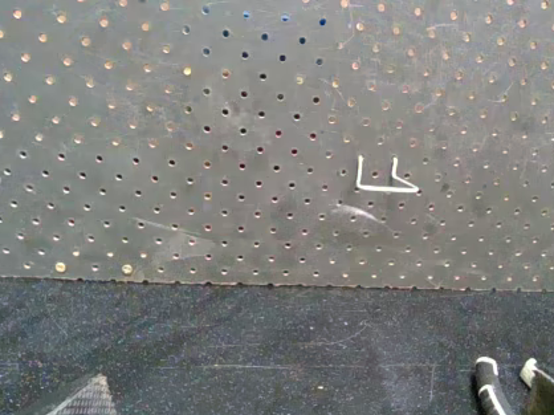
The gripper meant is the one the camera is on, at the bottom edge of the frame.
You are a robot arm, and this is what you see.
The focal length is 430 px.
In the image from the wrist camera, what shift lines the gripper up on the pegboard near (134, 134), in centimetres? 14.1 centimeters to the left and 0.4 centimeters up to line up with the pegboard near (134, 134).
How much do the fingers need to go left or right to get in line with the small metal hook near (411, 190), in centimetres? 6.0 centimeters to the right, approximately.
gripper pushed 50 centimeters where it points... still short of the small metal hook near (411, 190)? Reply YES or NO. NO
Along the gripper's forward direction, how far do the fingertips have left to the pegboard near (134, 134), in centimetres? That'd be 23.1 centimeters.
